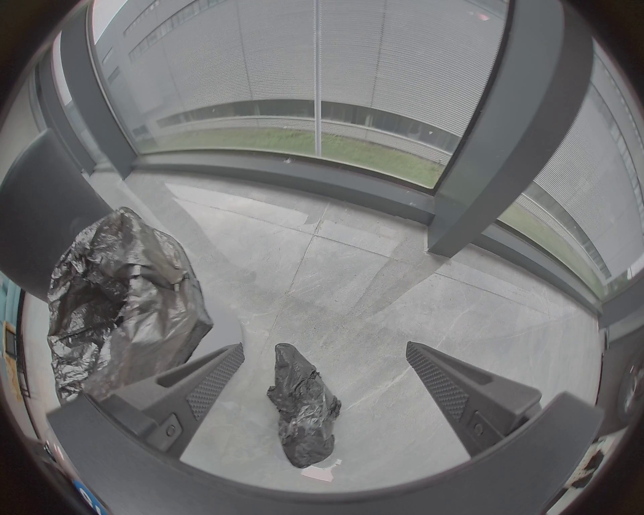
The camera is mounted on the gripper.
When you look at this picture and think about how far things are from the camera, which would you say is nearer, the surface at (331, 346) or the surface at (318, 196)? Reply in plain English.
The surface at (331, 346).

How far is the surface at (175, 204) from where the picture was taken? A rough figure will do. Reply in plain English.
Maybe 43 centimeters.

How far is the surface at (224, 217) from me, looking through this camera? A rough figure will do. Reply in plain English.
The camera is 40 centimeters from the surface at (224, 217).

